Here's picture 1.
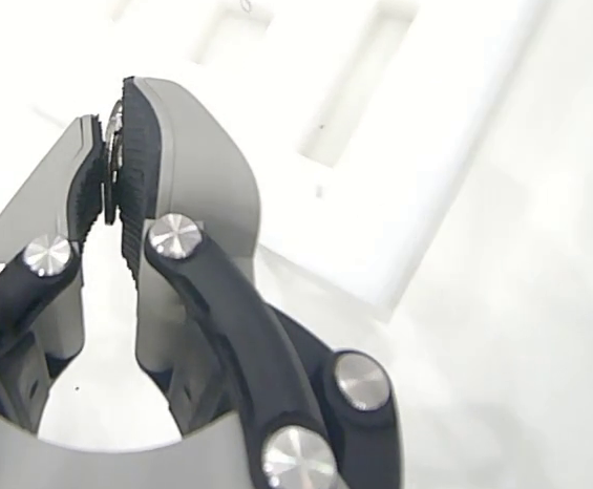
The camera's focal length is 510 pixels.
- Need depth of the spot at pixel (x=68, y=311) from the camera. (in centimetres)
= 8.2
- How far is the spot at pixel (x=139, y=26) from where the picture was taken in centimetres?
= 31.3
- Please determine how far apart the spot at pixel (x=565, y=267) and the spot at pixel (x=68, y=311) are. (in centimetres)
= 24.3
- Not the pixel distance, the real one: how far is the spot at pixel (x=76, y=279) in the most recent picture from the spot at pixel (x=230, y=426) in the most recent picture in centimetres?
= 3.2
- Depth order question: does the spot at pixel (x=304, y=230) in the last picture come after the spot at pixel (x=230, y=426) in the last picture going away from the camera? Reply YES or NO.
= YES
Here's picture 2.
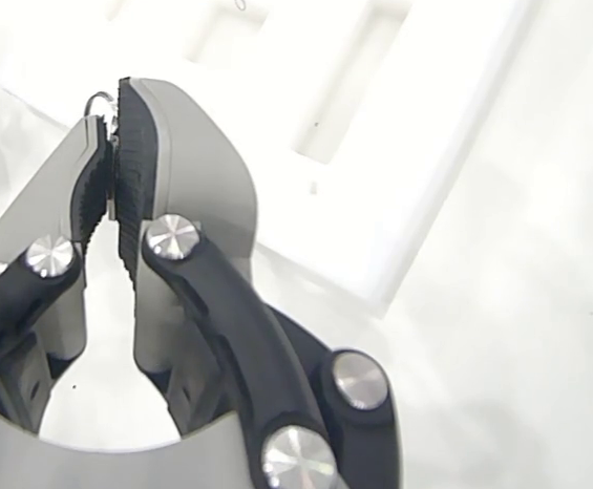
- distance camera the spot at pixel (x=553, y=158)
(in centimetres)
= 27.6
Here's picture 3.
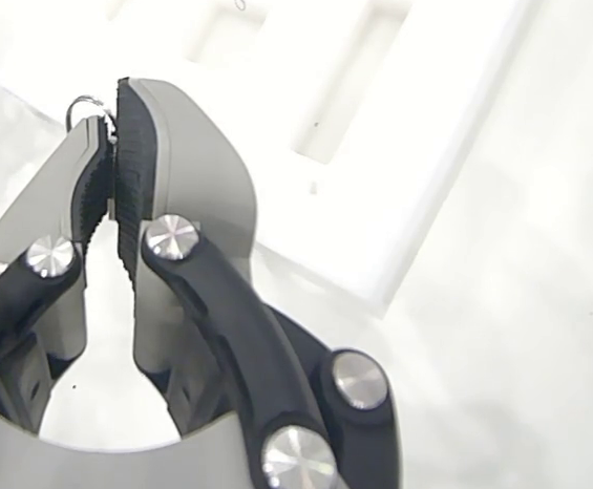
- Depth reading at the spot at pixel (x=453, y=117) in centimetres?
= 25.4
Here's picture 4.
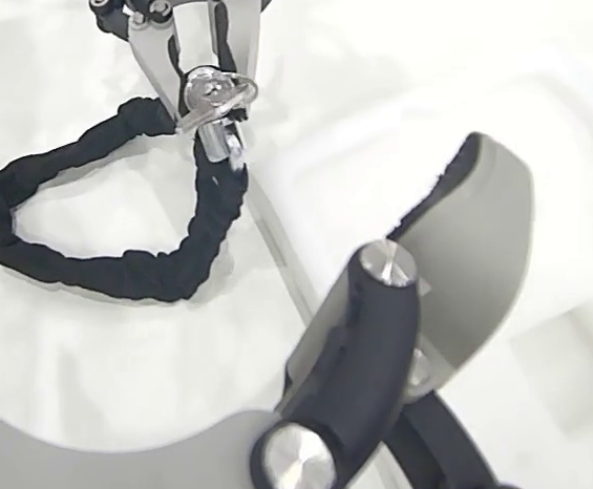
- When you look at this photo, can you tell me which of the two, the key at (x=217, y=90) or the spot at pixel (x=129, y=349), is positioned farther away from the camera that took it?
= spot at pixel (x=129, y=349)
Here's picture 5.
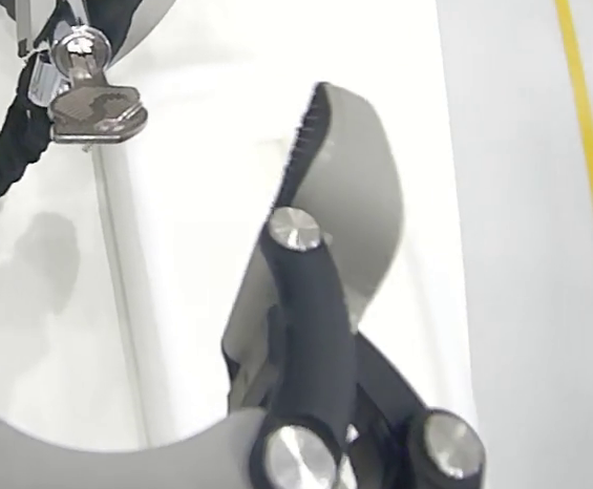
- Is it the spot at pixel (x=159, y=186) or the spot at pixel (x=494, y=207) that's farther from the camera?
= spot at pixel (x=494, y=207)
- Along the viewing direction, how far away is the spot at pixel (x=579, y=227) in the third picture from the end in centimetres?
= 27.0
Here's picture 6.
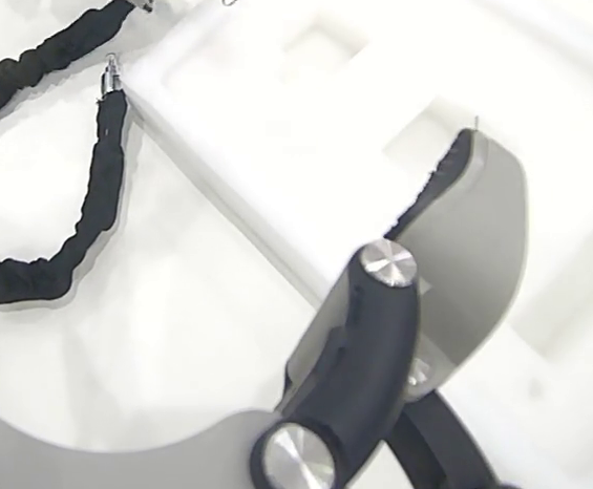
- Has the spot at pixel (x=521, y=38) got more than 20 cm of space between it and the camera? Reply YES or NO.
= YES
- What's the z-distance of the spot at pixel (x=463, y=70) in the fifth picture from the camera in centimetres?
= 147.1
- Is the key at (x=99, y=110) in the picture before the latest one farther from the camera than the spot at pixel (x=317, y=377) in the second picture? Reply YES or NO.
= YES
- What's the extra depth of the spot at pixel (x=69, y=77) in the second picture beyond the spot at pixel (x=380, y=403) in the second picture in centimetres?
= 23.0
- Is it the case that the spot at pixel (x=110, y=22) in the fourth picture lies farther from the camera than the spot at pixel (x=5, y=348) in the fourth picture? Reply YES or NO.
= NO
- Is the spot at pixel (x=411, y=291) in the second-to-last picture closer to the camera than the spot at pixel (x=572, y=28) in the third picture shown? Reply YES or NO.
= NO
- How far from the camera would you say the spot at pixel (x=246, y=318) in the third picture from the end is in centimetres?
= 32.3
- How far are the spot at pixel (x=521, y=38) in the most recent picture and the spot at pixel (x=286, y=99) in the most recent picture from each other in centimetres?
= 14.2
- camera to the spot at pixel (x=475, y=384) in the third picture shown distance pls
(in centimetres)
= 27.2
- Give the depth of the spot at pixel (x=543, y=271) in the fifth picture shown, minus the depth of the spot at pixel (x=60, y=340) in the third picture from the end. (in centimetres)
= 130.5
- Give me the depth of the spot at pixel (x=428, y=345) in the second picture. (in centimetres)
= 27.9
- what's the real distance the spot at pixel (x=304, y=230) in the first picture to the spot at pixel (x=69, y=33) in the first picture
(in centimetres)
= 22.6
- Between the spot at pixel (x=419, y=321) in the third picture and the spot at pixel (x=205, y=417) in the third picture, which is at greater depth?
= spot at pixel (x=419, y=321) in the third picture
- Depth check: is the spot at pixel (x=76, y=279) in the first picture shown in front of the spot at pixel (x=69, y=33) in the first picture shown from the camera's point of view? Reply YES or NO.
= YES
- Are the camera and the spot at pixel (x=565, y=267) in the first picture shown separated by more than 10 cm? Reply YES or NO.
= YES
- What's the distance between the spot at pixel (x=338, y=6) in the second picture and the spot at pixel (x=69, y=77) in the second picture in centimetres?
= 18.4
